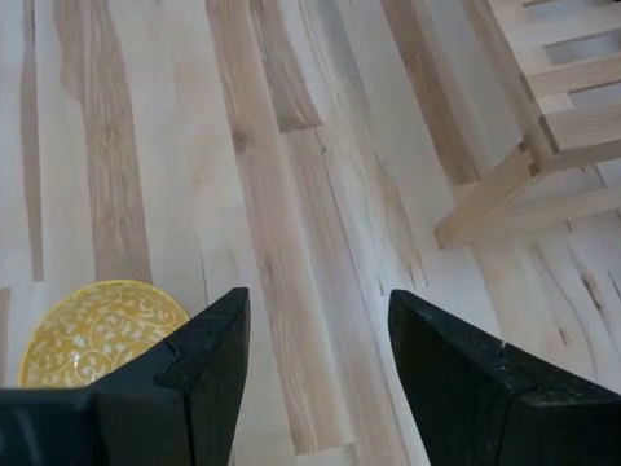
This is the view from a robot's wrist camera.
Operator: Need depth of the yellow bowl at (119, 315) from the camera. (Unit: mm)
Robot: 308 mm
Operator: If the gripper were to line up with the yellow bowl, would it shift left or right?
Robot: left
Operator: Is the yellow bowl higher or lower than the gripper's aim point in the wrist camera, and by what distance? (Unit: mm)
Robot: down 107 mm
